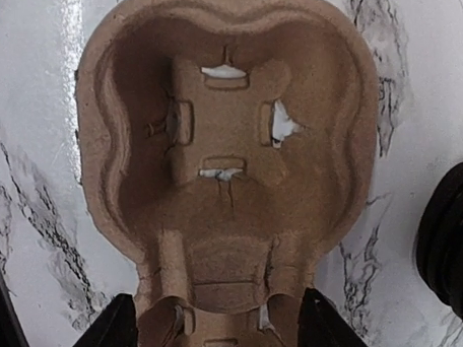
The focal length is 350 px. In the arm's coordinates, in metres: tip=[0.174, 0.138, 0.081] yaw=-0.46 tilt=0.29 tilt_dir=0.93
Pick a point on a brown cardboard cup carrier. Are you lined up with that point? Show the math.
Brown cardboard cup carrier: at (225, 253)
Spot straight below the gripper: (212, 262)
Offset right in the image ≈ 0.005 m
Offset up in the image ≈ 0.003 m
Image right, in the arm's axes = (cos(yaw), sin(yaw)) = (cos(-0.46), sin(-0.46)) = (0.896, -0.444)
Image up, in the arm's axes = (-sin(yaw), cos(yaw)) = (0.444, 0.896)
Move = offset right × image right + offset up × image up = 0.005 × (0.896, -0.444) + 0.003 × (0.444, 0.896) = (0.006, 0.000) m
Goal = tip + move = (0.174, 0.138) + (0.006, 0.000) = (0.180, 0.138) m
Length of the move = √(0.006² + 0.000²) = 0.006 m
Lined up (within 0.02 m)? 0.006 < 0.02, so yes
